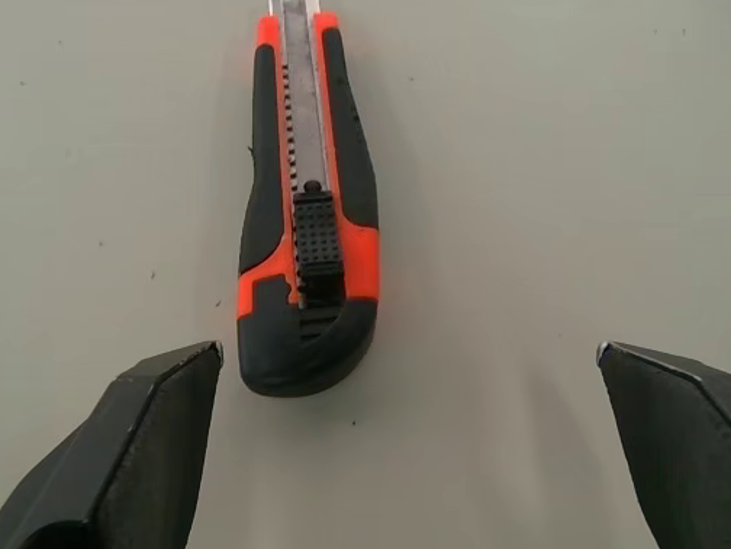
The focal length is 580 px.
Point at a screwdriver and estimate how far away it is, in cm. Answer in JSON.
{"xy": [311, 236], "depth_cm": 14.6}
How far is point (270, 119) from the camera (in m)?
0.17
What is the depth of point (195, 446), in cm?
8.8
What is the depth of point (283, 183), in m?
0.16
